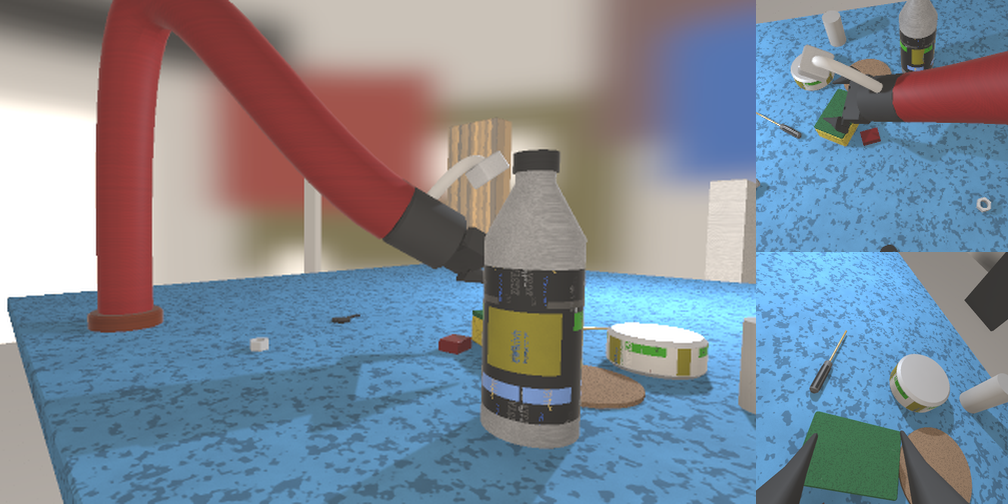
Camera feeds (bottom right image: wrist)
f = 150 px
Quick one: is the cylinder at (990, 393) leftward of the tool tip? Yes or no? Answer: No.
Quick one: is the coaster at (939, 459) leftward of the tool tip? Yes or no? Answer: No.
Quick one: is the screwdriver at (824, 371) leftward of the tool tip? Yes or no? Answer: Yes.
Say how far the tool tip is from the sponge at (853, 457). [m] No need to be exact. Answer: About 0.04 meters straight-line.
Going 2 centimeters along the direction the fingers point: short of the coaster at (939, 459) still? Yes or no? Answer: Yes.
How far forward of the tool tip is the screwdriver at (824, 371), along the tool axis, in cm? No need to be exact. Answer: 10 centimeters from the fingertips.
